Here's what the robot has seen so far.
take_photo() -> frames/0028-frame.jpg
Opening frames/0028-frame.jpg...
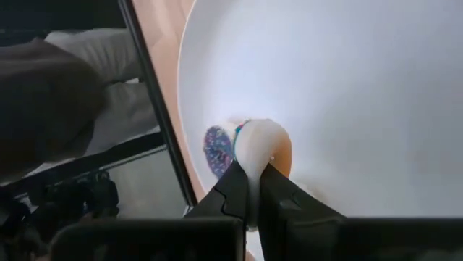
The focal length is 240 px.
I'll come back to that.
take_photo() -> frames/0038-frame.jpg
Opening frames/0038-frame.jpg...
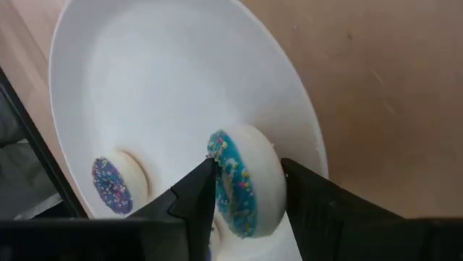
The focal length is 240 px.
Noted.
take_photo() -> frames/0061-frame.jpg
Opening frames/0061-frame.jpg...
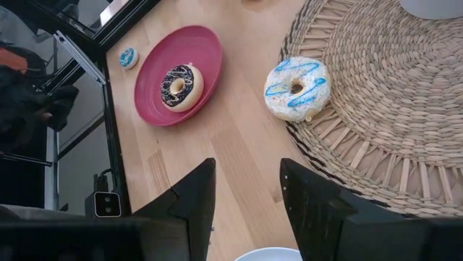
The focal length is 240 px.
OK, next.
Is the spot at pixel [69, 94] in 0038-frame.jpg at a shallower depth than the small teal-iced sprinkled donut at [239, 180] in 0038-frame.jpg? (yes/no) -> No
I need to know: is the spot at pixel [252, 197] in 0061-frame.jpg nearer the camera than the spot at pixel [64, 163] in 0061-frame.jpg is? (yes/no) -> Yes
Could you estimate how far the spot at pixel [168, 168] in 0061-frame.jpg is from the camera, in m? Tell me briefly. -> The camera is 0.39 metres from the spot at pixel [168, 168] in 0061-frame.jpg.
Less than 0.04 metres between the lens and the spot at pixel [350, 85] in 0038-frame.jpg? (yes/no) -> No
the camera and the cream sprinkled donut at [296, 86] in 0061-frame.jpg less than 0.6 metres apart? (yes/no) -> Yes
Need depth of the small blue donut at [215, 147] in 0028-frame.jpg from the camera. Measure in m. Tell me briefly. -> That's 0.17 metres.
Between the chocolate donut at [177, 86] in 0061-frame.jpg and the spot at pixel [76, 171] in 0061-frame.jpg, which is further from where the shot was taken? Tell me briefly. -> The spot at pixel [76, 171] in 0061-frame.jpg, it's more distant.
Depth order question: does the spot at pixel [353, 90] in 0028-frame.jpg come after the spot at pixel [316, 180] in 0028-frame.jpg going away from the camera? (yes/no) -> No
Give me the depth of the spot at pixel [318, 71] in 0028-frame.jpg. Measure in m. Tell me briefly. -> 0.11 metres from the camera.
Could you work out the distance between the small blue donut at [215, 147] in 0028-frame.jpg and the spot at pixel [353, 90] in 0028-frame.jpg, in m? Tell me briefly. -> Approximately 0.10 metres.
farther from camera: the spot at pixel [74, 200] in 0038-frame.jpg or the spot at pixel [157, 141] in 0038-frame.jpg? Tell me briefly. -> The spot at pixel [74, 200] in 0038-frame.jpg is more distant.
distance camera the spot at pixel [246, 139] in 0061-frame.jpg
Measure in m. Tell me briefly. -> Looks like 0.33 metres.
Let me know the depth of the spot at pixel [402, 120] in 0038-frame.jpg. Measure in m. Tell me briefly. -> Looks like 0.09 metres.
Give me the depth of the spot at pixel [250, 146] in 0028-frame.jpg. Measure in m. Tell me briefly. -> Approximately 0.09 metres.
